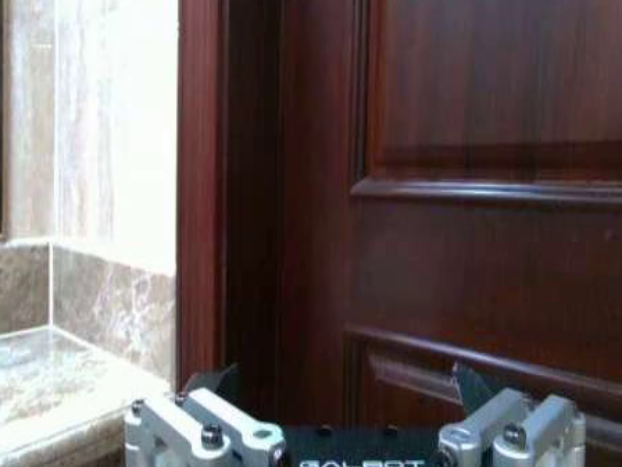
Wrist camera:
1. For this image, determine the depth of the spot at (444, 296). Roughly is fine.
49 cm
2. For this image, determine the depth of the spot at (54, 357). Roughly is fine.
69 cm
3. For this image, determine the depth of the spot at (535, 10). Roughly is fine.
43 cm
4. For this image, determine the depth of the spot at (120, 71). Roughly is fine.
71 cm
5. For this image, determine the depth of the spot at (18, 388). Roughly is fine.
59 cm
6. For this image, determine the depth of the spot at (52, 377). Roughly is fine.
63 cm
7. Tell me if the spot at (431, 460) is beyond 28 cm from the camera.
No
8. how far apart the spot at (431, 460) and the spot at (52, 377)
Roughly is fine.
65 cm
